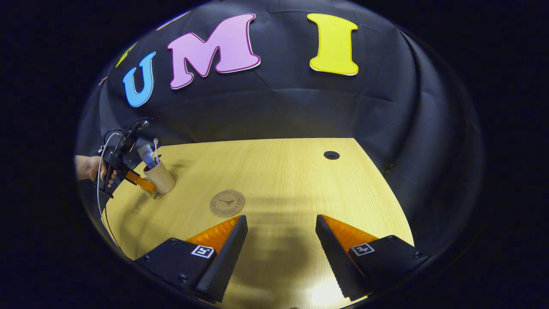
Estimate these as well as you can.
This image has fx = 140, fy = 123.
Q: Tell me how much more distant the spot at (318, 208) is than the spot at (361, 235).
Options: 10 centimetres | 19 centimetres
A: 19 centimetres
Q: Compare the spot at (311, 63) with the spot at (367, 221): which one is closer to the camera?
Options: the spot at (311, 63) | the spot at (367, 221)
A: the spot at (367, 221)
Q: Answer this for the image: the spot at (360, 101) closer to the camera than the spot at (324, 134)?
Options: Yes | No
A: Yes
Q: Give the depth of the spot at (344, 171) relative to the camera.
Options: 18 centimetres | 36 centimetres
A: 36 centimetres
Q: Judging from the image, how far is the spot at (311, 63) from the spot at (318, 208)?
Options: 74 centimetres | 46 centimetres | 29 centimetres
A: 46 centimetres
Q: In three-dimensional space, how far apart are the spot at (324, 134) and the spot at (367, 221)?
Options: 41 centimetres | 136 centimetres | 75 centimetres
A: 41 centimetres
